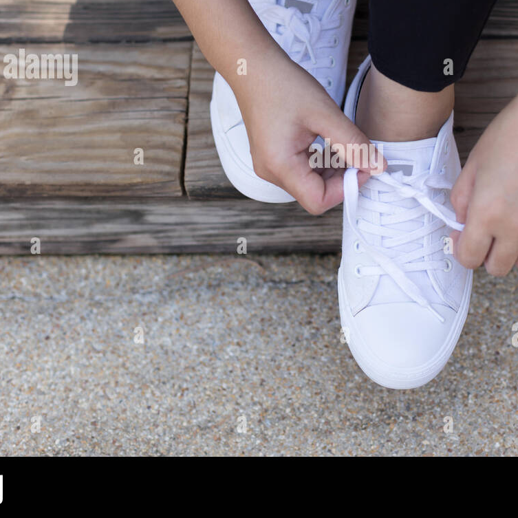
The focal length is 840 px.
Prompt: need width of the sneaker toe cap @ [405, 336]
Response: roughly 7 cm

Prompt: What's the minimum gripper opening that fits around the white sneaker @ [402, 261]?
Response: That'd be about 9 cm.

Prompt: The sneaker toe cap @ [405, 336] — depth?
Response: Approximately 60 cm.

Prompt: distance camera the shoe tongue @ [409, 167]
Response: Depth: 59 cm.

